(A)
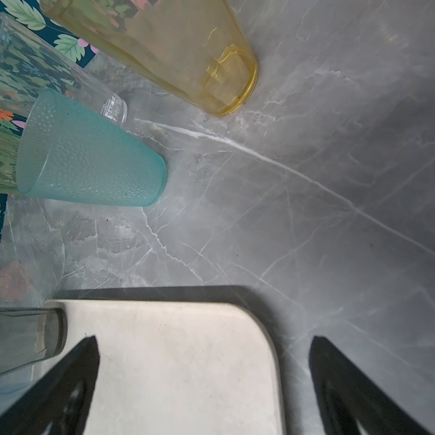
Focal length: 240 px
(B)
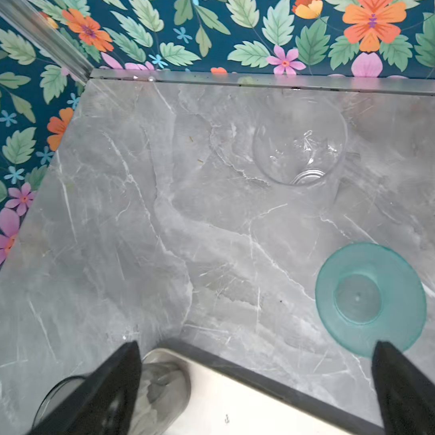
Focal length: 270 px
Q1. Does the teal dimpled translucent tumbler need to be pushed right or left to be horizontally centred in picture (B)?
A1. left

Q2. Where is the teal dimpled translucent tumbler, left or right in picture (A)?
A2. left

